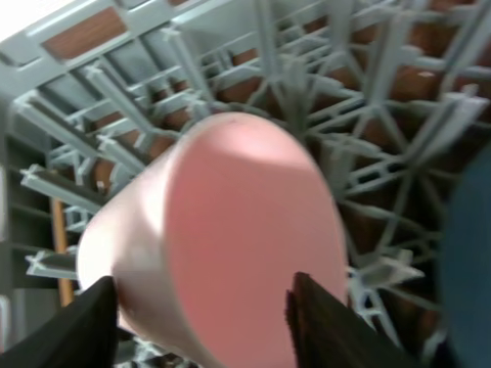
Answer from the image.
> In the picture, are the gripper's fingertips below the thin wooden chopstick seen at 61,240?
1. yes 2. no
1. yes
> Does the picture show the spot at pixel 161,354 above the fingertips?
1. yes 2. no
2. no
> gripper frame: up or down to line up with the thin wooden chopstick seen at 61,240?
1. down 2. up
1. down
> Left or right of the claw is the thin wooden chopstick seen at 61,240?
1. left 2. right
1. left
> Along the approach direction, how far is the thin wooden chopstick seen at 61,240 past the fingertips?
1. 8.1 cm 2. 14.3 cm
2. 14.3 cm
